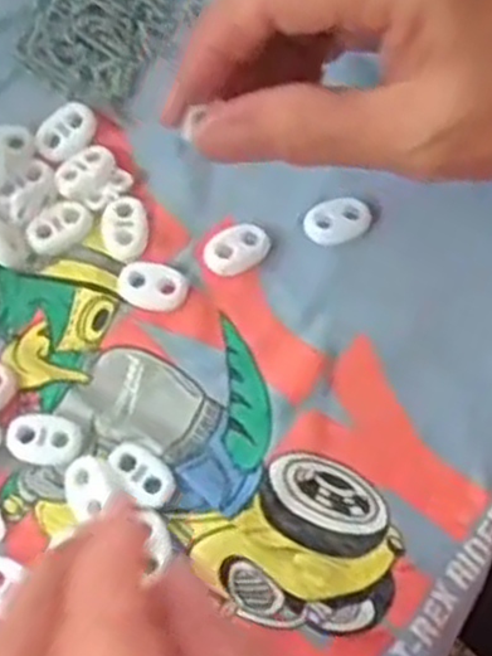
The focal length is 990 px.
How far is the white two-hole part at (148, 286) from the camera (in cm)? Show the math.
Edge pixels: (116, 286), (189, 286)
Real size ≈ 2.4 cm
Apparent size = 189 − 116 = 73 px
Depth = focal length × real size / apparent size = 990 × 2.4 / 73 = 32.5 cm
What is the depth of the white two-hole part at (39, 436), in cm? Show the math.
Edge pixels: (4, 440), (83, 440)
Real size ≈ 2.4 cm
Apparent size = 83 − 4 = 79 px
Depth = focal length × real size / apparent size = 990 × 2.4 / 79 = 30.1 cm
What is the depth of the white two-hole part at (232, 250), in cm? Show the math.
Edge pixels: (203, 248), (270, 248)
Real size ≈ 2.2 cm
Apparent size = 270 − 203 = 67 px
Depth = focal length × real size / apparent size = 990 × 2.2 / 67 = 32.5 cm
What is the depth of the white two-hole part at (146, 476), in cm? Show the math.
Edge pixels: (116, 446), (168, 501)
Real size ≈ 2.3 cm
Apparent size = √((168 − 116)² + (501 − 446)²) = 76 px
Depth = focal length × real size / apparent size = 990 × 2.3 / 76 = 30.0 cm
